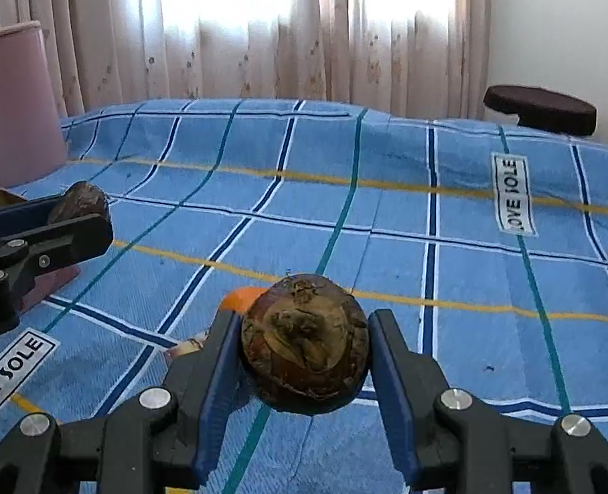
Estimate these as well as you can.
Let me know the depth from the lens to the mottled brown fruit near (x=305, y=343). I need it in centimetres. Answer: Close to 10.7 centimetres.
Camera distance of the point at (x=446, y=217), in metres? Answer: About 0.340 metres from the camera.
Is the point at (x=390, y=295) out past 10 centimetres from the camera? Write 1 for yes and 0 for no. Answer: 1
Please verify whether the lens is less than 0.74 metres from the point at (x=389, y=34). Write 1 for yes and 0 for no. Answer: 0
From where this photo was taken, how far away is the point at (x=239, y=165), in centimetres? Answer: Somewhere near 43.7 centimetres.
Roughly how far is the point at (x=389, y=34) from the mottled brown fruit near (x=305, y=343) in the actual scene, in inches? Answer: Looks like 72.3 inches.
